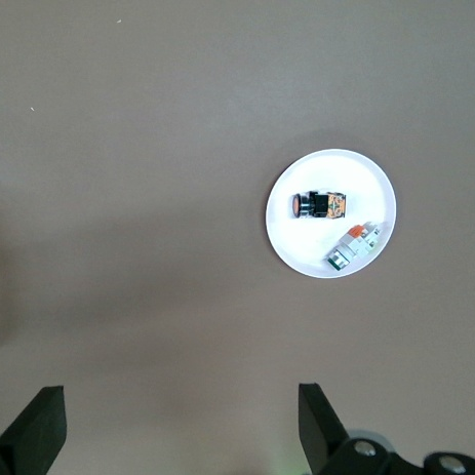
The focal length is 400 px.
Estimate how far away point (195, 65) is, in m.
0.535
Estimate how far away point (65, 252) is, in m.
0.595
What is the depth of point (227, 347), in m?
0.628
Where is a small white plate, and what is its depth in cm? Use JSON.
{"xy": [302, 241], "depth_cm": 58.4}
